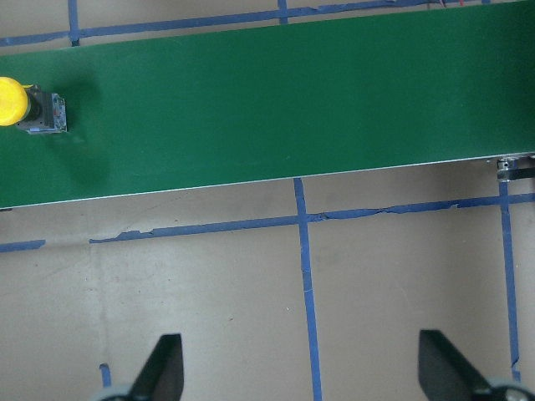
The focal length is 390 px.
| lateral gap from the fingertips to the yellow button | 217 millimeters to the left |
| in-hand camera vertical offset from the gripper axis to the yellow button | 118 millimeters up |
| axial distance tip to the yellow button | 161 millimeters |
